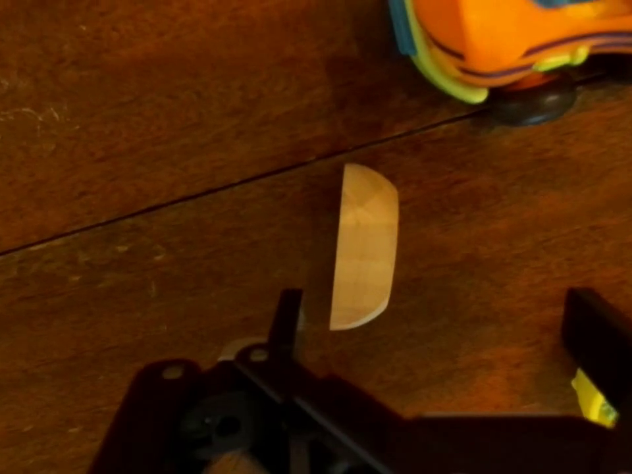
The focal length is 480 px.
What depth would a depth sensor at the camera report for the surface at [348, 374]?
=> about 23.6 centimetres
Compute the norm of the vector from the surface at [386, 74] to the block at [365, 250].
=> about 6.7 centimetres
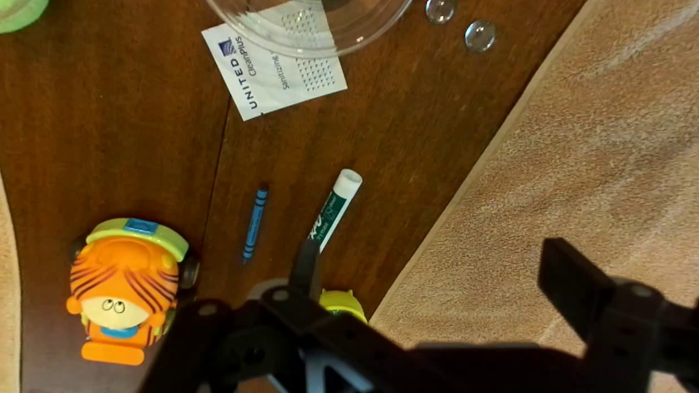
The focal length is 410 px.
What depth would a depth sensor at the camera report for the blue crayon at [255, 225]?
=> about 35.1 centimetres
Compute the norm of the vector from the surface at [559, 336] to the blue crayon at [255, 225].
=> about 35.3 centimetres
